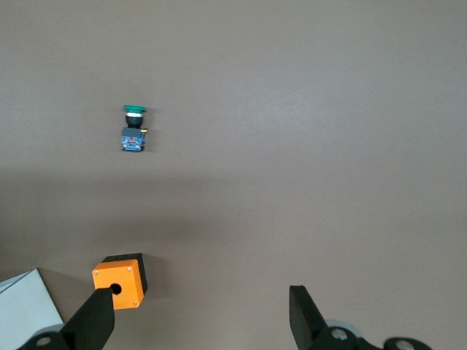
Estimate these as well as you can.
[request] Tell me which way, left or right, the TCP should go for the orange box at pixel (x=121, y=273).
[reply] Left.
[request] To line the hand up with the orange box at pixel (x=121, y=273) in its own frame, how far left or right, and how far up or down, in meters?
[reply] 0.160 meters to the left, 0.138 meters down.
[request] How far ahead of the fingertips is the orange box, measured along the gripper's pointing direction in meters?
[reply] Roughly 0.340 meters.
